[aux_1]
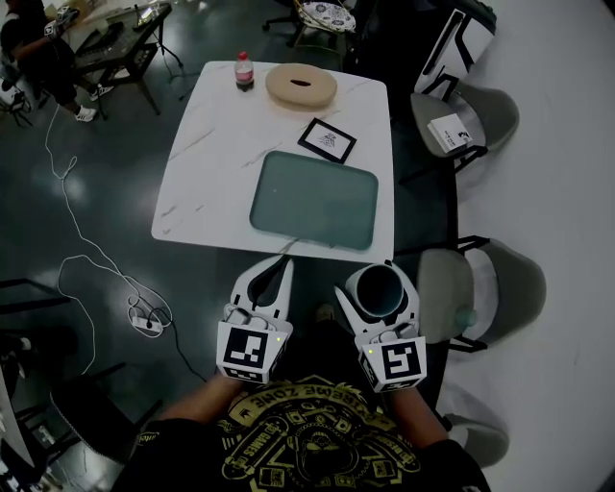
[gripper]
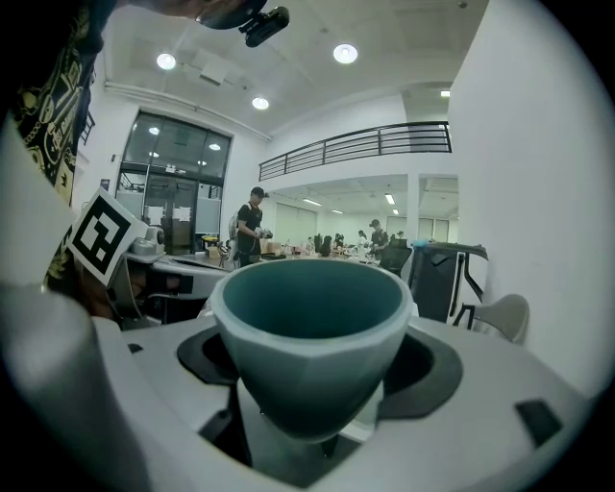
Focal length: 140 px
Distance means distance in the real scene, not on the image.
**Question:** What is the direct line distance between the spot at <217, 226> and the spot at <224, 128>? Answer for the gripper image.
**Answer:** 3.80 metres

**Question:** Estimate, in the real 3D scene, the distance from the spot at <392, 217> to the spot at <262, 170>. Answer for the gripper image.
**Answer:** 5.81 metres

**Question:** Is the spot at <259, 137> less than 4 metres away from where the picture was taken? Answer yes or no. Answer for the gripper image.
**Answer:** no

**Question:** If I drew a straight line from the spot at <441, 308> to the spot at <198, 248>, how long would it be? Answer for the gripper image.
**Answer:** 6.46 metres

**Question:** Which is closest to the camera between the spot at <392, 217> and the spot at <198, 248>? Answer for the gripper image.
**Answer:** the spot at <198, 248>

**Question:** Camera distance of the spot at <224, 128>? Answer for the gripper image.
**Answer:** 4.13 metres

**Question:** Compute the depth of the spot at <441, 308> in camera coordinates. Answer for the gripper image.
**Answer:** 0.96 metres

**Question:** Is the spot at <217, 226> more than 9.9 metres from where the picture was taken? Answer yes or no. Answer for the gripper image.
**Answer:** no

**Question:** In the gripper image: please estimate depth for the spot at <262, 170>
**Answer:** 5.58 metres

